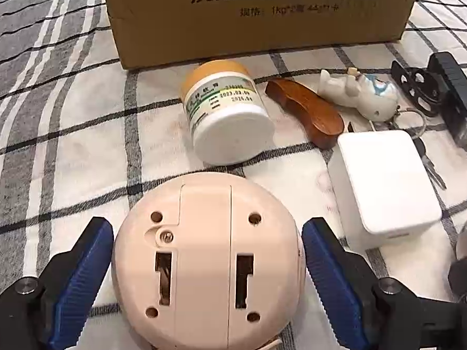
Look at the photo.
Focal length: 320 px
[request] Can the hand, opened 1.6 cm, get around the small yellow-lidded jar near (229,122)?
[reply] Nope
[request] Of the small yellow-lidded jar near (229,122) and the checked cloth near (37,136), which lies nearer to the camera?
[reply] Measured from the camera, the closer of the small yellow-lidded jar near (229,122) and the checked cloth near (37,136) is the small yellow-lidded jar.
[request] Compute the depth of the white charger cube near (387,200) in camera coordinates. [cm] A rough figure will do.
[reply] The depth of the white charger cube near (387,200) is 12 cm.
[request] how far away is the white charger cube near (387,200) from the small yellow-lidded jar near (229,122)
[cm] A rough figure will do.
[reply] The direct distance between the small yellow-lidded jar near (229,122) and the white charger cube near (387,200) works out to 8 cm.
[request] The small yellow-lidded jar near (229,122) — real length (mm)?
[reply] The estimate for the length of the small yellow-lidded jar near (229,122) is 52 mm.
